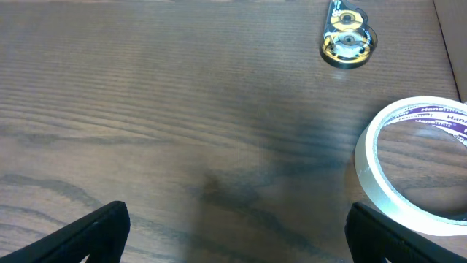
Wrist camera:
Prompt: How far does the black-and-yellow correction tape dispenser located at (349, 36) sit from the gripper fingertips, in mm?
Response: 198mm in a straight line.

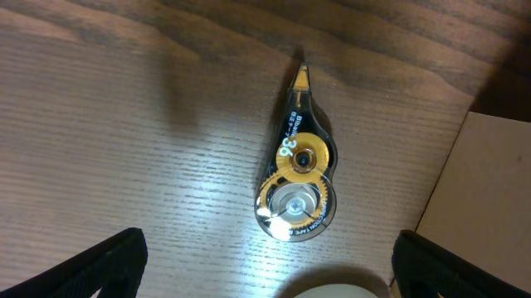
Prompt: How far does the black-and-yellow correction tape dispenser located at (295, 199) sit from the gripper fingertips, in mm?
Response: 59mm in a straight line.

